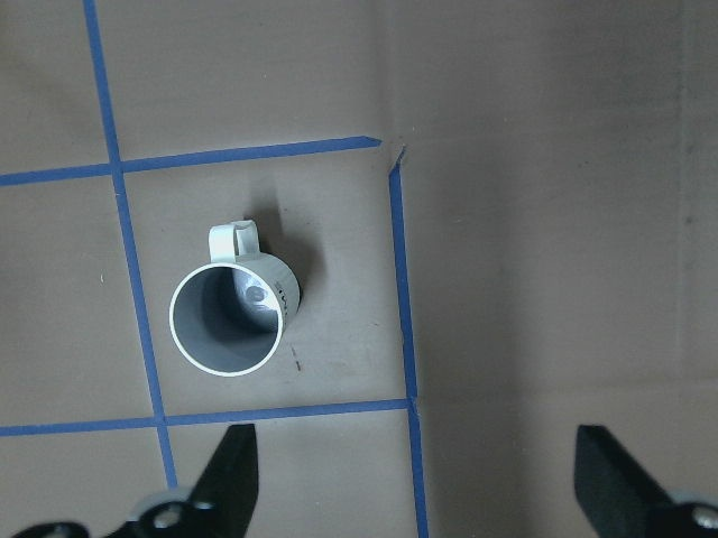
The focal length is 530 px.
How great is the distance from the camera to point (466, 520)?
498 mm

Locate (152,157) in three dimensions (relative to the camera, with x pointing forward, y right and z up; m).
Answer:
(0.446, -0.184, 0.094)

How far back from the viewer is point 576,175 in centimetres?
43.3

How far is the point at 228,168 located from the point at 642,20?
1.156 ft

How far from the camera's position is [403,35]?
1.374ft

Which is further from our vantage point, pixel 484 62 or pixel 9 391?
pixel 9 391

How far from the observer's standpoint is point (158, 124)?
0.441 m

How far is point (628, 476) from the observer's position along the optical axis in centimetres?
11.2

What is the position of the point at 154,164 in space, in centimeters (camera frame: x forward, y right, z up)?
(44.7, -18.3, 8.9)

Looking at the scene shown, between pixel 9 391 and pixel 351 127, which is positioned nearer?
pixel 351 127

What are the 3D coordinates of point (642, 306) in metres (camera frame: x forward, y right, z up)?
(0.451, 0.236, -0.033)

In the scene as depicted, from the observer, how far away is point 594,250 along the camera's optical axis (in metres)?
0.444

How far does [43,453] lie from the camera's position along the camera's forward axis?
0.504 meters

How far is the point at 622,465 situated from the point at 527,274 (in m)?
0.346

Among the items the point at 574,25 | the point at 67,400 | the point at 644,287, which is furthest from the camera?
the point at 67,400

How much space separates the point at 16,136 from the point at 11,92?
0.036m

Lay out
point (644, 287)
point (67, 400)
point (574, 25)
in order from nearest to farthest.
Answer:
point (574, 25) < point (644, 287) < point (67, 400)

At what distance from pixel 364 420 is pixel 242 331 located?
0.138 metres

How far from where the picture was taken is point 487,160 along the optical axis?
0.434 meters

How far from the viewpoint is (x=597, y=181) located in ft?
1.421

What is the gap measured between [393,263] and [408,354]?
0.274 feet

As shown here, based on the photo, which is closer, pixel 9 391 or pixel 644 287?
pixel 644 287

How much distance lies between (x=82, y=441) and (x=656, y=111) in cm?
58.9
